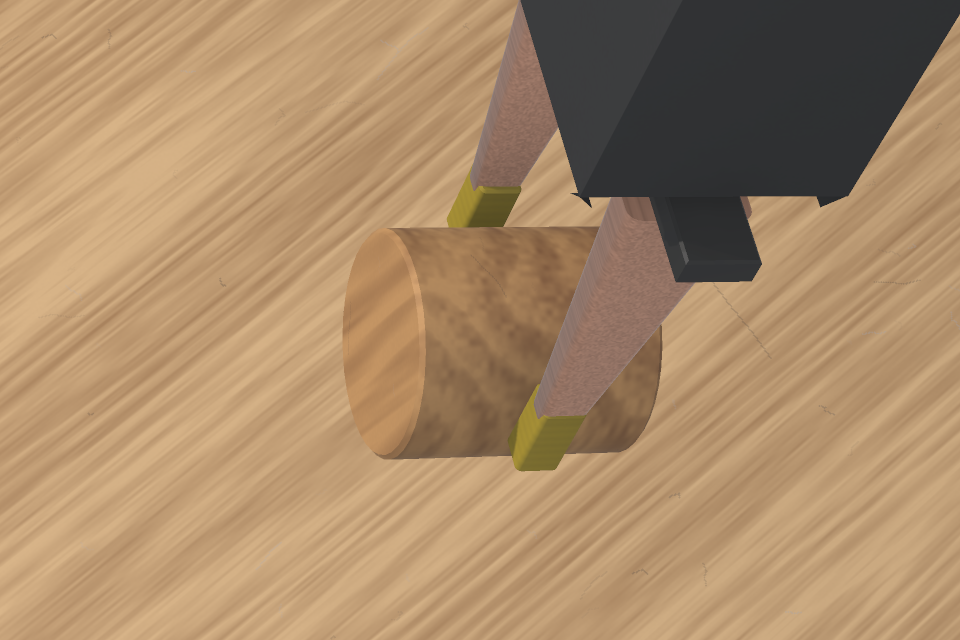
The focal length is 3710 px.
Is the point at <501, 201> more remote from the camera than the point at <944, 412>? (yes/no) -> no
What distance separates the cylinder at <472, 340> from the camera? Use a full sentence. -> The cylinder at <472, 340> is at a depth of 0.679m.
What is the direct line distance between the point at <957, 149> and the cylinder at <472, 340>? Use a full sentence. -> Measured in 3D, the distance from the point at <957, 149> to the cylinder at <472, 340> is 0.296m.
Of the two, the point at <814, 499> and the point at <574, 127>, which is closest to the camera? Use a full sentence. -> In this photo, of the point at <814, 499> and the point at <574, 127>, the one closer to the camera is the point at <574, 127>.
